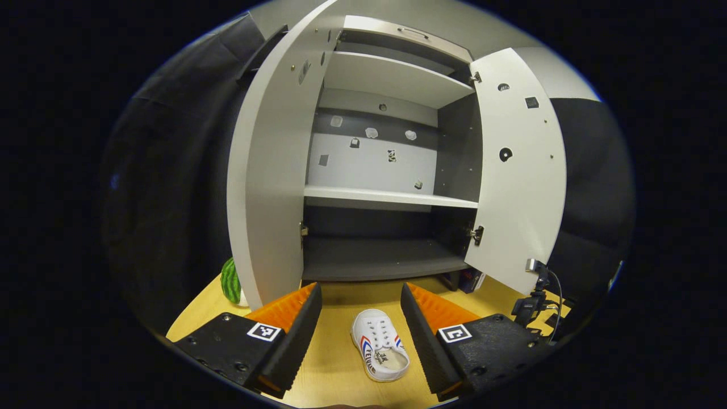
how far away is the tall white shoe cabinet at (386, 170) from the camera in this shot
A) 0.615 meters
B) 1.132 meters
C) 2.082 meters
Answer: A)
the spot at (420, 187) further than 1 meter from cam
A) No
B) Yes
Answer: A)
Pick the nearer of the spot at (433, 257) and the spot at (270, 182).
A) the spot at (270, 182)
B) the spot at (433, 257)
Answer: A)
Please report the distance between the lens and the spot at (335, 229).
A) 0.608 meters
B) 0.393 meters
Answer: A)
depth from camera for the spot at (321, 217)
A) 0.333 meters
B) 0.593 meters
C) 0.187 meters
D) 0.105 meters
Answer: B)
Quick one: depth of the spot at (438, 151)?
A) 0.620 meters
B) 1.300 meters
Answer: A)
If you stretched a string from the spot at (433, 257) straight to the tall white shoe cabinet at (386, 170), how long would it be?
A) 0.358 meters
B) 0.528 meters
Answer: A)
